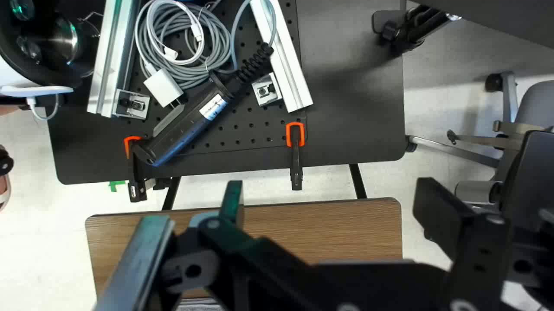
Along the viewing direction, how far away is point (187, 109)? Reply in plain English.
The distance between the lens and point (187, 109) is 48.4 cm.

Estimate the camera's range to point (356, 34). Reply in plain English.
The depth of point (356, 34) is 48.8 cm.

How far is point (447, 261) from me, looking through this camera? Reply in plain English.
The camera sees point (447, 261) at a depth of 131.6 cm.

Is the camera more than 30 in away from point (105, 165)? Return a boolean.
false

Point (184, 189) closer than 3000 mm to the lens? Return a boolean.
true

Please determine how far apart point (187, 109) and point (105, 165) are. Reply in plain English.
The vector from point (187, 109) to point (105, 165) has a length of 19.9 cm.

